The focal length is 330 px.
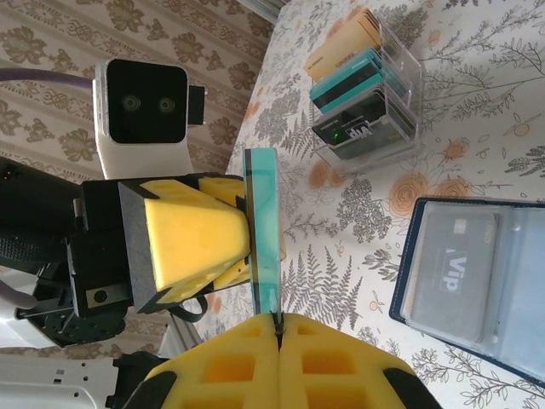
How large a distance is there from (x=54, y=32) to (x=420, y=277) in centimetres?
74.6

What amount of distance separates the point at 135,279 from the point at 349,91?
27.8 centimetres

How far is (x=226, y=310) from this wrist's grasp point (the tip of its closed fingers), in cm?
47.7

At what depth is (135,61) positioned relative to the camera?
0.164 metres

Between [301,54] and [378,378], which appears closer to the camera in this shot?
[378,378]

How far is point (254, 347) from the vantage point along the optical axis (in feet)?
0.234

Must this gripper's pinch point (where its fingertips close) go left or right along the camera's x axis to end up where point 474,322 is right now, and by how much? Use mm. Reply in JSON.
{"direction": "right", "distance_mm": 127}

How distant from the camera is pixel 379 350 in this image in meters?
0.069

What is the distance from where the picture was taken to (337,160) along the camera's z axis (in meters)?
0.393

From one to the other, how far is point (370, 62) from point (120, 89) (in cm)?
22.5

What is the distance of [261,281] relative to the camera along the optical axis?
0.282 ft

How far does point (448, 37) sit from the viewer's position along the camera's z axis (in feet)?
1.023

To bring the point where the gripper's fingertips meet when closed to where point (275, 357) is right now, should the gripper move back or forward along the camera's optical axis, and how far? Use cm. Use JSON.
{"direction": "back", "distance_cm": 2.6}

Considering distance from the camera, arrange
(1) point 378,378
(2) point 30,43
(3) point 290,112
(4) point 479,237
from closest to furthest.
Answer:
(1) point 378,378 < (4) point 479,237 < (3) point 290,112 < (2) point 30,43

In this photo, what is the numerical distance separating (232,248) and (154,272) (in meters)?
0.030

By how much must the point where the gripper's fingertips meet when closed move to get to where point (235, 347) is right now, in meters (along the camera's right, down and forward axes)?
(-0.010, -0.005, -0.022)

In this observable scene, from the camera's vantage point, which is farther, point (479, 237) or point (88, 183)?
point (479, 237)

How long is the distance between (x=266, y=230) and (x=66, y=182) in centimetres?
19.9

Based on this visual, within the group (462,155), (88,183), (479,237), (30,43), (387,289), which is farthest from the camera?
(30,43)

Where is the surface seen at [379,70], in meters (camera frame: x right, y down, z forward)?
(0.095, -0.122, 0.302)

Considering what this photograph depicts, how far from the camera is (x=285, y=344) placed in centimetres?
7.2

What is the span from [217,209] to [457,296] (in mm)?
191

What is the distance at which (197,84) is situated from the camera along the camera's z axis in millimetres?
755

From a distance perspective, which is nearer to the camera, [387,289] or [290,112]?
[387,289]

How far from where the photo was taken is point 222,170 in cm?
80.6

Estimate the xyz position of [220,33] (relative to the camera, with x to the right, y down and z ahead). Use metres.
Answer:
(-0.127, -0.394, 0.764)

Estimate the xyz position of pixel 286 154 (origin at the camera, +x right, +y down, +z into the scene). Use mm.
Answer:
(18, -77, 521)
